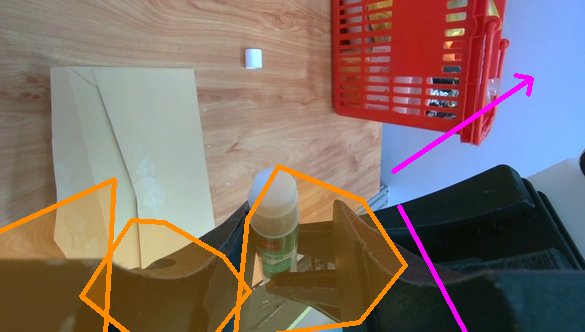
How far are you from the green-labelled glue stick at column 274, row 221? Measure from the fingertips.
4.0 cm
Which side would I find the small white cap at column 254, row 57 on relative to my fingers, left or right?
left
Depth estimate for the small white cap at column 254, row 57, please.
35.3 cm
